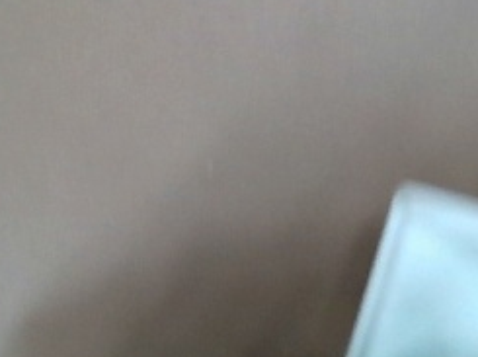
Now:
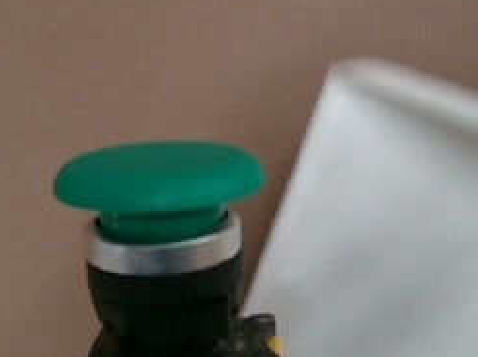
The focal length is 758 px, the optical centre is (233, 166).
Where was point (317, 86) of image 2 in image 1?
[378, 183]
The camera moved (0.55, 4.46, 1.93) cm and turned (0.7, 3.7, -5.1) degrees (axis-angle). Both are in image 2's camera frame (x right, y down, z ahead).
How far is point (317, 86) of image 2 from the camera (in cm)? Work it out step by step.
Match in image 1: (378, 183)
Lens distortion: small
Without the rotation = (378, 183) rotated by (-0.7, -3.7, 5.1) degrees = (325, 203)
Parallax in y = 203 - 86 = 117 px
Pixels from centre = 203 - 166 = 37 px
Depth = (focal length × move down - pixels from centre × move ahead) / parallax = (758 × 4.46 - 37 × 1.93) / 117 = (3380.68 - 71.41) / 117 = 3309.27 / 117 = 28.3 cm
